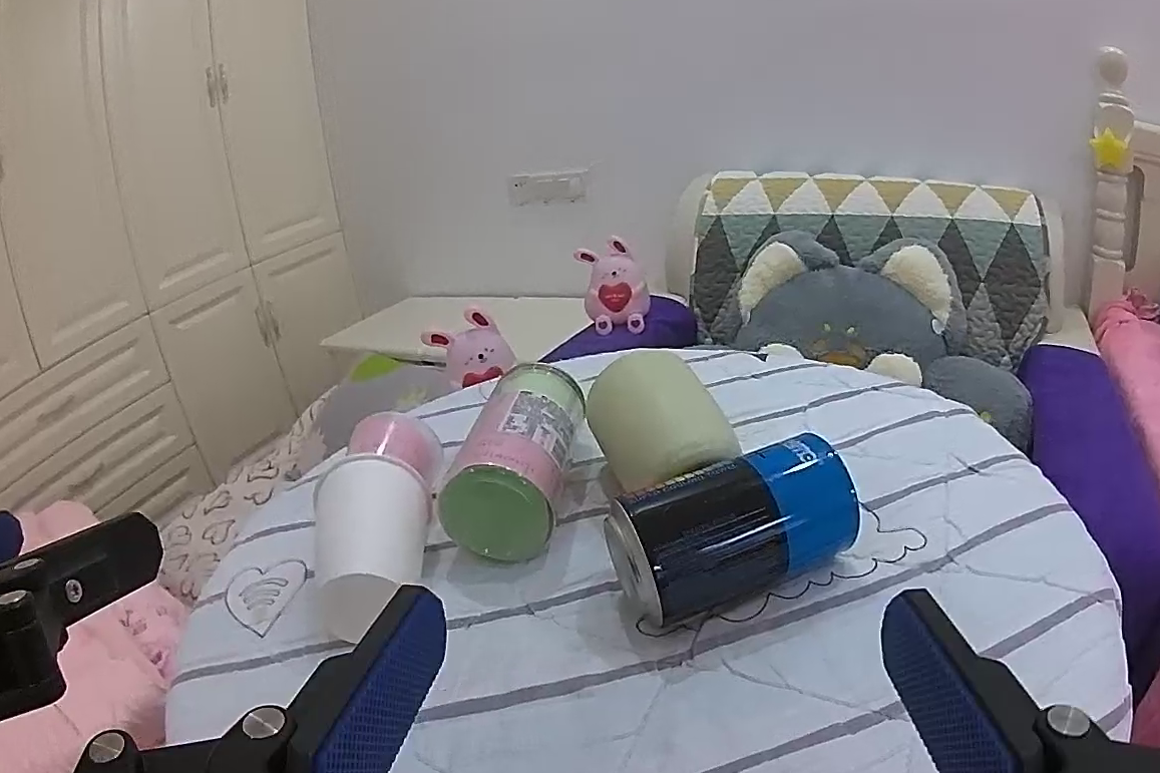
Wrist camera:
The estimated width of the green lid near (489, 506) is 0.06 metres.
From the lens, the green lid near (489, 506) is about 0.31 metres away.
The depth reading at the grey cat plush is 0.89 metres.
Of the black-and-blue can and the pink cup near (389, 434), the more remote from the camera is the pink cup.
